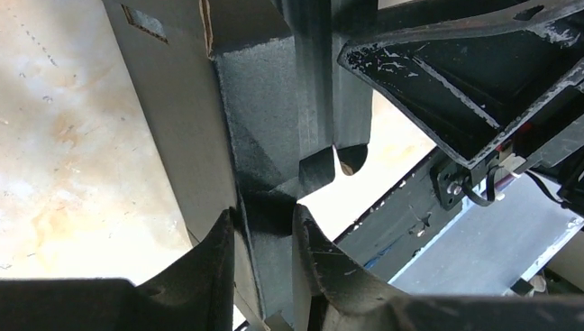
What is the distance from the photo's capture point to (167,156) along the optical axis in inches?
6.94

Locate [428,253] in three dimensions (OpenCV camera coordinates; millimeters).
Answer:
(147, 96, 431)

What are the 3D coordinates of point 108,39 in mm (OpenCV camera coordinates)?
(-72, -50, 147)

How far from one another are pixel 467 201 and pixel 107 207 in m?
0.363

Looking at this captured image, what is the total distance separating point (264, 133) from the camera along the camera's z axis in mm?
113

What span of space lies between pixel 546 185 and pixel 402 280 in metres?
0.169

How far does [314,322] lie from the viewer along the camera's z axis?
8.3cm

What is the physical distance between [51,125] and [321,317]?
0.443 ft

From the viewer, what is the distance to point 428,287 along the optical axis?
1.602 feet

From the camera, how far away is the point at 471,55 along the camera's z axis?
164 mm

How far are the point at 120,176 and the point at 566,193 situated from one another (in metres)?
0.329

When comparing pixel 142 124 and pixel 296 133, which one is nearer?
pixel 296 133

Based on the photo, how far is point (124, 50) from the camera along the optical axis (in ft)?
0.485

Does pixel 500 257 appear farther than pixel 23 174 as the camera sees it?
Yes

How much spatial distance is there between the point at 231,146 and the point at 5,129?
3.85 inches

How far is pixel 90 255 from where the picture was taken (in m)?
0.192

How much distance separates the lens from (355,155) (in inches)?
10.47

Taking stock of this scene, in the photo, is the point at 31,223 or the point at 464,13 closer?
the point at 31,223

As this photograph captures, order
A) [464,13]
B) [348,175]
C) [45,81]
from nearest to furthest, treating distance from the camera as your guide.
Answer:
[45,81]
[464,13]
[348,175]

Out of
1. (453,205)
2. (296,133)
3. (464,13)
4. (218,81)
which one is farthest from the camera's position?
(453,205)

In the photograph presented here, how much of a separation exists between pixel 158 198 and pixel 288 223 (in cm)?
8.8

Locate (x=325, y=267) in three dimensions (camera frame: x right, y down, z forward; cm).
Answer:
(0.8, 2.4, 9.1)

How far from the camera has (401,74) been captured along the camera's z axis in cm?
18.4
